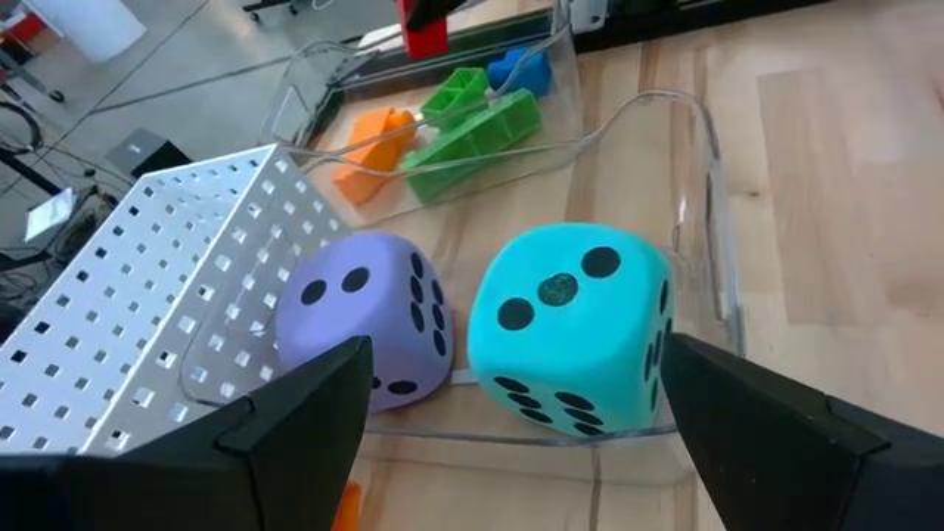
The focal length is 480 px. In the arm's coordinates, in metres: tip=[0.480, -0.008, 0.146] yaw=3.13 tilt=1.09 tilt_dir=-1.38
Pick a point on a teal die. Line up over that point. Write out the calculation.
Teal die: pixel (571, 309)
Spot straight below the gripper: (618, 515)
Error right in the picture ≈ 0.004 m
Error up in the picture ≈ 0.061 m
Picture right, in the arm's axes = (cos(yaw), sin(yaw)) = (cos(3.13), sin(3.13)) = (-1.000, 0.012)
Picture up, in the arm's axes = (-sin(yaw), cos(yaw)) = (-0.012, -1.000)
Move = error right × picture right + error up × picture up = 0.004 × (-1.000, 0.012) + 0.061 × (-0.012, -1.000) = (-0.005, -0.061) m
New position = tip + move = (0.480, -0.008) + (-0.005, -0.061) = (0.475, -0.069) m
Length of the move = √((-0.005)² + (-0.061)²) = 0.061 m
Lined up already (within 0.02 m)? 0.061 ≥ 0.02, so no
